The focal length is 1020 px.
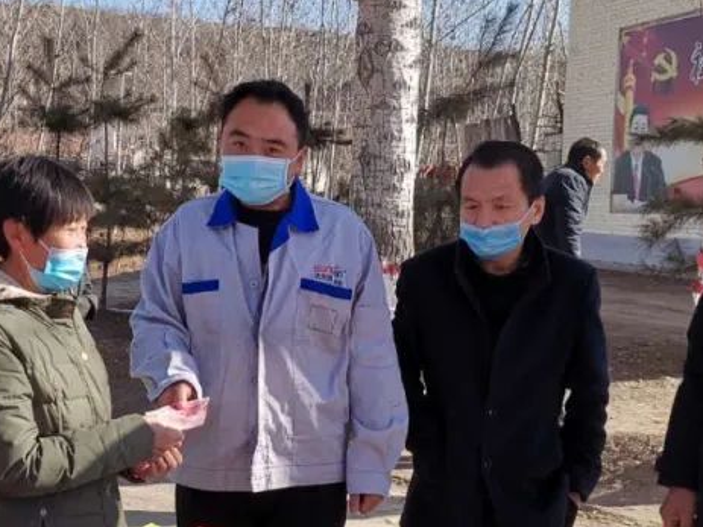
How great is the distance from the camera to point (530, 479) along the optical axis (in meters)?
2.71

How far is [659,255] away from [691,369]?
1962cm

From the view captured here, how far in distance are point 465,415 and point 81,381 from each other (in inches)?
41.4

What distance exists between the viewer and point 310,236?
2818 mm

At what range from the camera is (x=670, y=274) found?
2076 centimetres

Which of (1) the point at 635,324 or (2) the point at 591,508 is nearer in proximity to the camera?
(2) the point at 591,508

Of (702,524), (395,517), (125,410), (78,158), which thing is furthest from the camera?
(78,158)

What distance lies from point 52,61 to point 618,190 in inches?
573

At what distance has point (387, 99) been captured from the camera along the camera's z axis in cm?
647

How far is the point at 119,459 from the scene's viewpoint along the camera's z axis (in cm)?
218

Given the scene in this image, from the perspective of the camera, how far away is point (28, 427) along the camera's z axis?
2.05 meters

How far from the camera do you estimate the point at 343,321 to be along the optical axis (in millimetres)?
2806

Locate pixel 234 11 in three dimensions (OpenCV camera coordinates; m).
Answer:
(-2.45, -5.16, 21.21)

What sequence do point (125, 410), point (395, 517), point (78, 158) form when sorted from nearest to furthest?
point (395, 517) < point (125, 410) < point (78, 158)

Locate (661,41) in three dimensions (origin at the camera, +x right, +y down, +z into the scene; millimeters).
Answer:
(6225, -4477, 22233)

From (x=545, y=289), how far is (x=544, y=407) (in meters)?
0.31

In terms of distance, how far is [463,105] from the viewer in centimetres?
1168

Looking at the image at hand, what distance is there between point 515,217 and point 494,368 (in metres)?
0.40

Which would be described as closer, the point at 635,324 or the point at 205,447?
the point at 205,447

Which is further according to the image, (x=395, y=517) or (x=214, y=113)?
(x=214, y=113)

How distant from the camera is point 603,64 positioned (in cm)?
2391

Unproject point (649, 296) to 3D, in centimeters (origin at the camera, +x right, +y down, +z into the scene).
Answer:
(484, 59, 1758)

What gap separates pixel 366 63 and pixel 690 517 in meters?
4.20
